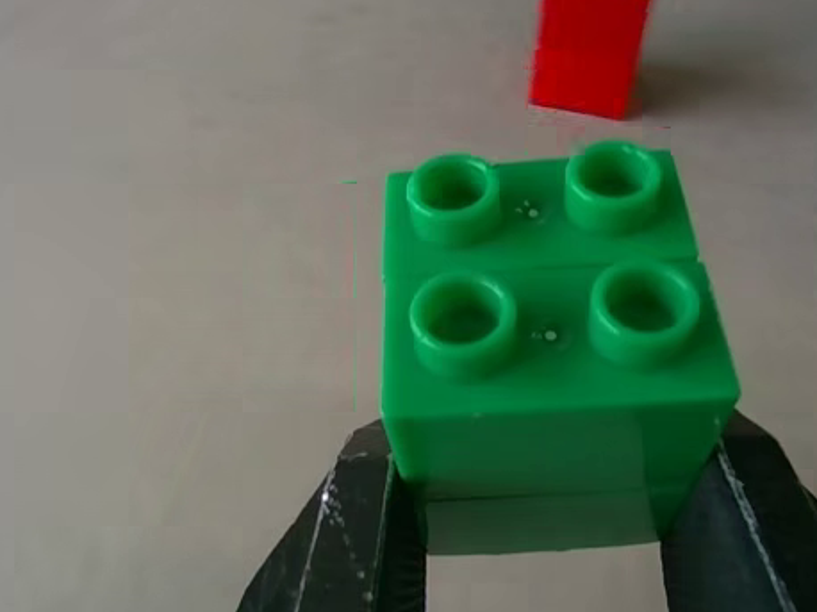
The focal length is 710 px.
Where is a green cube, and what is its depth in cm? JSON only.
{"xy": [561, 364], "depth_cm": 6.9}
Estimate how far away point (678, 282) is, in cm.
6.9
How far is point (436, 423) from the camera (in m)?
0.069
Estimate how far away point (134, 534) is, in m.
0.122
